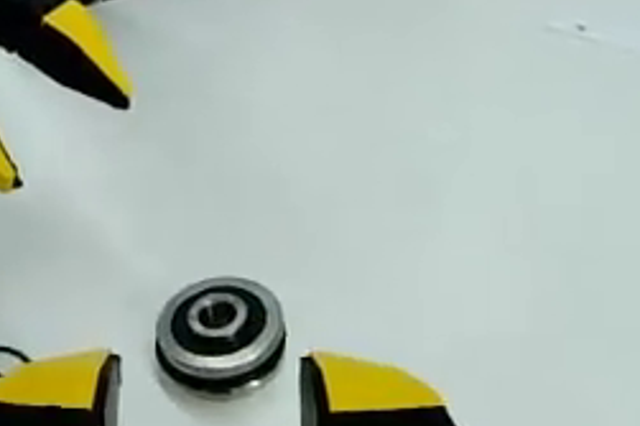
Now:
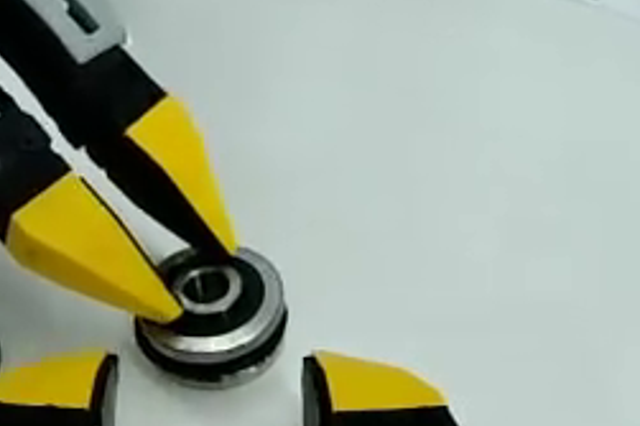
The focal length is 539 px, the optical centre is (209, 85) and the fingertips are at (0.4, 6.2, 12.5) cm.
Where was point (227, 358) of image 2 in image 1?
[233, 373]
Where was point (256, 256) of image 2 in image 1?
[259, 287]
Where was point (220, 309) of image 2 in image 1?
[228, 334]
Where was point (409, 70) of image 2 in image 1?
[401, 107]
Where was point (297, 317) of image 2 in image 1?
[294, 333]
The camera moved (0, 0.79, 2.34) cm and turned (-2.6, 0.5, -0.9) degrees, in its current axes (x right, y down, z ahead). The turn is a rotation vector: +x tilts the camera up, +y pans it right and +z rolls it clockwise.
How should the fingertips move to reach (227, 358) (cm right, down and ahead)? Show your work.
Same point in image 1: (233, 373)
Lens distortion: too large to triangulate
Estimated depth ≈ 12.5 cm
Right of the camera ≈ 0.5 cm
Down from the camera ≈ 6.9 cm
From the fingertips = (right, down, depth) - fingertips = (0.5, 6.9, 12.5) - (0.4, 6.2, 12.5) = (0.1, 0.7, 0.0) cm
Between the fingers? yes
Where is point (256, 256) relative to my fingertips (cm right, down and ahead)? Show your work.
Same point in image 1: (259, 287)
Lens distortion: small
Without the rotation = (259, 287) rotated by (2.6, -0.5, 0.9) degrees = (251, 260)
Shift in x = 251 - 256 = -5 px, too small to triangulate
Estimated depth ≈ 15.1 cm
Right of the camera ≈ 1.3 cm
Down from the camera ≈ 5.0 cm
From the fingertips = (right, down, depth) - fingertips = (1.3, 5.0, 15.1) - (0.4, 6.2, 12.5) = (0.9, -1.2, 2.6) cm
Between the fingers? no
